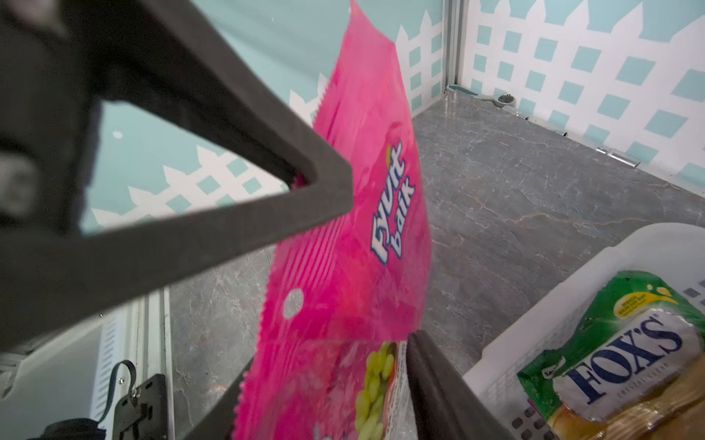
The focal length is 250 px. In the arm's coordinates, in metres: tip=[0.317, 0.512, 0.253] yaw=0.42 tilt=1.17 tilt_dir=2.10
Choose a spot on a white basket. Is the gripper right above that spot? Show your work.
White basket: at (527, 338)
Going straight down, the gripper lands at: (348, 354)
Gap right in the image ≈ 0.111 m
Gap up in the image ≈ 0.033 m
Image right, in the arm's axes = (cos(yaw), sin(yaw)) = (cos(0.42), sin(0.42)) = (0.913, 0.408)
Image up, in the arm's axes = (-sin(yaw), cos(yaw)) = (-0.408, 0.913)
Move = gap right * image right + gap up * image up = 0.111 * (0.913, 0.408) + 0.033 * (-0.408, 0.913) = (0.088, 0.075) m
New position = tip + move = (0.317, 0.512) + (0.088, 0.075) = (0.405, 0.587) m
Distance to move = sqrt(0.088^2 + 0.075^2) = 0.116 m
Lined up (within 0.02 m)? 0.116 >= 0.02, so no
